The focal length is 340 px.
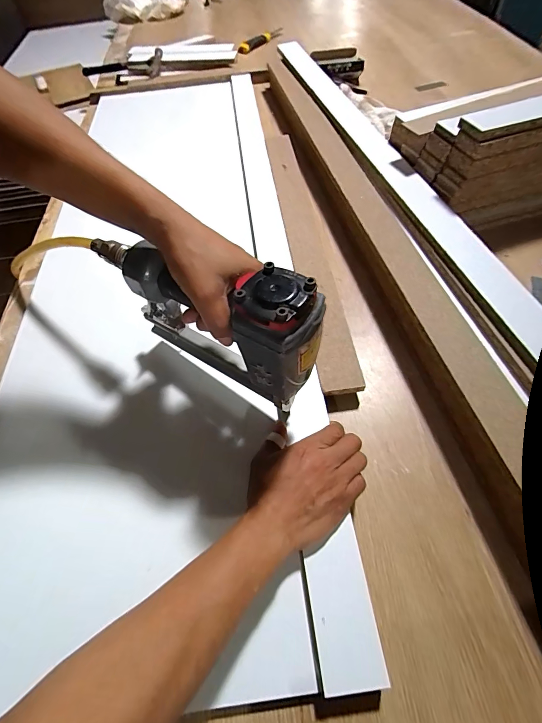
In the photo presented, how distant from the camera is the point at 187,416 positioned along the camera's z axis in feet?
1.321

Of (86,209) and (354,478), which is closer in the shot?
(86,209)

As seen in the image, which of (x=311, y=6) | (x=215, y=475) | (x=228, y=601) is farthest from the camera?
(x=311, y=6)

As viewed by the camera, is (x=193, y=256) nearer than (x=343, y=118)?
Yes

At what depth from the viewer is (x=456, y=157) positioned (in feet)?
1.562

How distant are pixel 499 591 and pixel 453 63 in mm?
1339

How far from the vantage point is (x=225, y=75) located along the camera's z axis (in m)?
0.930

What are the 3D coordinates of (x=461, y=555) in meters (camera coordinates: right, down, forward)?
(0.179, 0.183, 0.323)

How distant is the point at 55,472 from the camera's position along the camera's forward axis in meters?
0.378

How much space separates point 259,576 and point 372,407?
224mm

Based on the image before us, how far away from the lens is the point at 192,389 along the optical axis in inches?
16.50

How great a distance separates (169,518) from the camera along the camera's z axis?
0.344 metres

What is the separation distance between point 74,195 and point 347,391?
12.64 inches

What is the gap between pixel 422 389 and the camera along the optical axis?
41.7 cm

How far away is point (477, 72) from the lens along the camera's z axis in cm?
101.6

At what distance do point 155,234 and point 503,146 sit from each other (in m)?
0.466

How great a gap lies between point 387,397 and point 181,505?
261 mm

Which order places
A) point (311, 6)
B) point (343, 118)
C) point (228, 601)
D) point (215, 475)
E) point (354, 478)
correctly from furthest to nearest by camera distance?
point (311, 6), point (343, 118), point (215, 475), point (354, 478), point (228, 601)

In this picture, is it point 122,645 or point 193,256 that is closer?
point 122,645

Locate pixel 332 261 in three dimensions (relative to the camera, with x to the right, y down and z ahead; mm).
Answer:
(96, -156, 535)

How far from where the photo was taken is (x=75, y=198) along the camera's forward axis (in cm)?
27.4

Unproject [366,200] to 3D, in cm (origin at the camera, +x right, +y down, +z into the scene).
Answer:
(15.1, -25.5, 54.3)

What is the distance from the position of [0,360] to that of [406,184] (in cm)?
65.2
